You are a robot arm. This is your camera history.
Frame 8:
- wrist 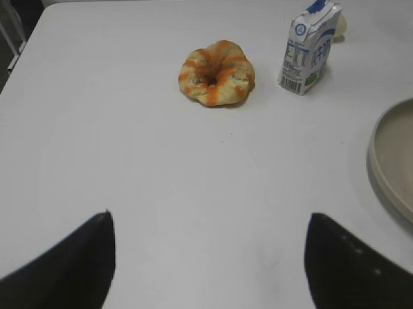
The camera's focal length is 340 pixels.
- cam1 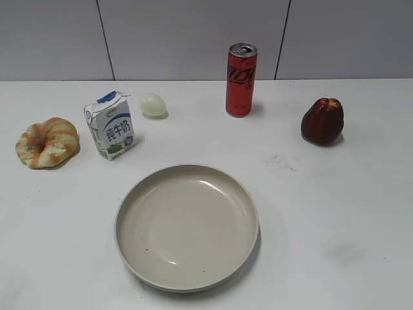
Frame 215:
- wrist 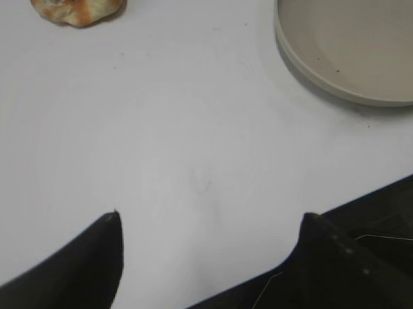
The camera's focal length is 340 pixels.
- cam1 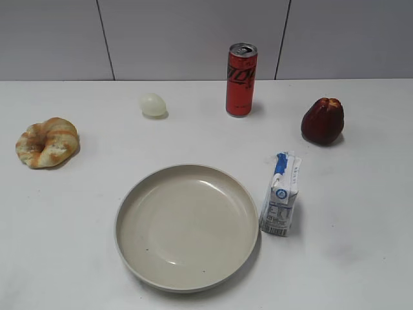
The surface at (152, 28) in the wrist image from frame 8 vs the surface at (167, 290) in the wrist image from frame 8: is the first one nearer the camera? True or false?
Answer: false
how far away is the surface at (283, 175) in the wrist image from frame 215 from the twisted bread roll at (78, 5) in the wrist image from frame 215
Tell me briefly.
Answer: Best guess: 28.6 cm.
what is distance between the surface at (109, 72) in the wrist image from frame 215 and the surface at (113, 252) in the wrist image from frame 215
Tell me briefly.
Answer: My estimate is 29.0 cm.
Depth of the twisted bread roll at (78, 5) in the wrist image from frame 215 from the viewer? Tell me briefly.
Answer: That's 37.1 cm.
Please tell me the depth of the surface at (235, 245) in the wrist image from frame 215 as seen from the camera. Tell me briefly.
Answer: About 30.4 cm.
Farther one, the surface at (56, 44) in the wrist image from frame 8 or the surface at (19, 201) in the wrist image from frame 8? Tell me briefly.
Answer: The surface at (56, 44) in the wrist image from frame 8 is the more distant one.
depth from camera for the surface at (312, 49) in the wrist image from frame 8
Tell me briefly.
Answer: Depth: 44.4 cm.
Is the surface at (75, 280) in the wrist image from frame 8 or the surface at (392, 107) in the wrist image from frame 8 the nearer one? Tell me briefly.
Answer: Pretty sure it's the surface at (75, 280) in the wrist image from frame 8.
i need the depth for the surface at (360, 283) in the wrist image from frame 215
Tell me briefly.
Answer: Depth: 7.8 cm.
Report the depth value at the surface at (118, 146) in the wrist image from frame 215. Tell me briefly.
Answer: It's about 33.6 cm away.
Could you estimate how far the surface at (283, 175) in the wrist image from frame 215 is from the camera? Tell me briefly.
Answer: Depth: 32.4 cm.
